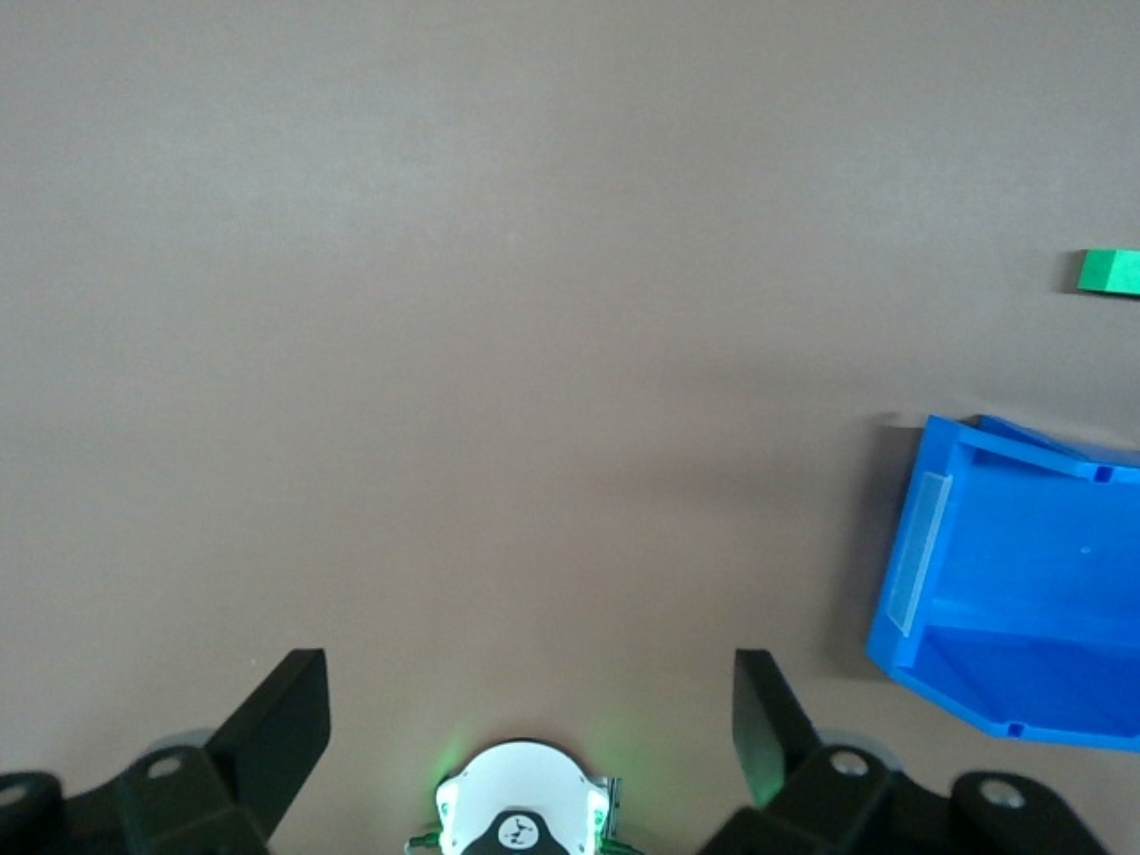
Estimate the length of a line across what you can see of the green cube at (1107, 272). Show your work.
Real span ≈ 3.8 cm
Edges: (1107, 250), (1107, 294)
Span in pixels = 294 - 250 = 44 px
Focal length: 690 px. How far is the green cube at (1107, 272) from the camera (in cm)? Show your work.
Depth = focal length × real span / span in pixels = 690 × 3.8 / 44 = 59.6 cm
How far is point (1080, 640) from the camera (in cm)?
68.5
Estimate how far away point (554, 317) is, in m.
0.625
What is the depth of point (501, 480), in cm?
66.2
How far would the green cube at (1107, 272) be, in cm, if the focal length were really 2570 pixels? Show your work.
Depth = focal length × real span / span in pixels = 2570 × 3.8 / 44 = 222.0 cm
